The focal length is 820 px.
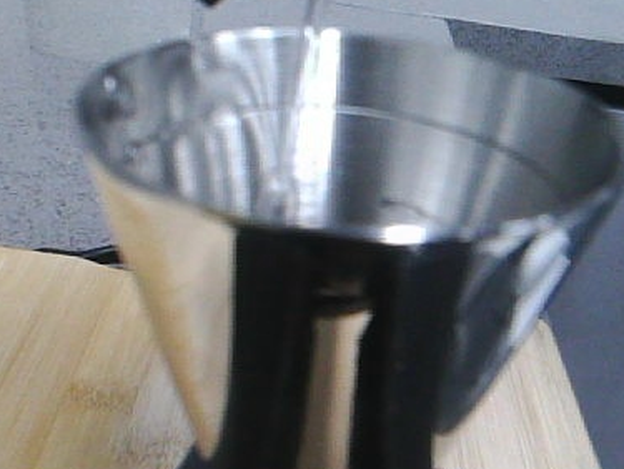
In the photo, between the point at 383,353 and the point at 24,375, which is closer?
the point at 383,353

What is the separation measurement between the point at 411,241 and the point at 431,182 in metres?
0.042

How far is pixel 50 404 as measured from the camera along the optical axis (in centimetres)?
24.0

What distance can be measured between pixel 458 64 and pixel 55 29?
1.694 ft

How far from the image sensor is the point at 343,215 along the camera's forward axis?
0.098 m

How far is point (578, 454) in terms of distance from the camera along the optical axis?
0.245 m

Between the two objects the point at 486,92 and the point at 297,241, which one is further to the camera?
the point at 486,92

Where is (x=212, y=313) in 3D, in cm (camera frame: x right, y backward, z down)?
(-0.9, -7.1, 0.7)

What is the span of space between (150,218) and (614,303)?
889mm

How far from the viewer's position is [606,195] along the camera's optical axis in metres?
0.085

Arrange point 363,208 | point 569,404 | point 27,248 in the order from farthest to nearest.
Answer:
point 27,248 → point 569,404 → point 363,208

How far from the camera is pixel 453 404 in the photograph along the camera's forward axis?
0.079 meters

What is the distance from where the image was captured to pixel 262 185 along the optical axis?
105mm

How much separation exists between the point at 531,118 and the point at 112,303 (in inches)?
8.14

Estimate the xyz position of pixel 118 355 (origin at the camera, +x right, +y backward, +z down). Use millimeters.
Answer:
(-62, -263, 39)

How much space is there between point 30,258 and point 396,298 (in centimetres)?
26.2

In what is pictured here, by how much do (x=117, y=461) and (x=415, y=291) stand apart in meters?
0.180

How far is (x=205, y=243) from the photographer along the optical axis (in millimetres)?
66

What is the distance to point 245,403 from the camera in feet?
0.248

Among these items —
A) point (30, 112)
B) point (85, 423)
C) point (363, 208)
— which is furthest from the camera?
point (30, 112)

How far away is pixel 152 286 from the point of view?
77 millimetres

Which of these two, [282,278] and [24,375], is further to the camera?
[24,375]

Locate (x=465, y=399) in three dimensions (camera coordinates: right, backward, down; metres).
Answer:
(0.015, -0.082, 0.016)
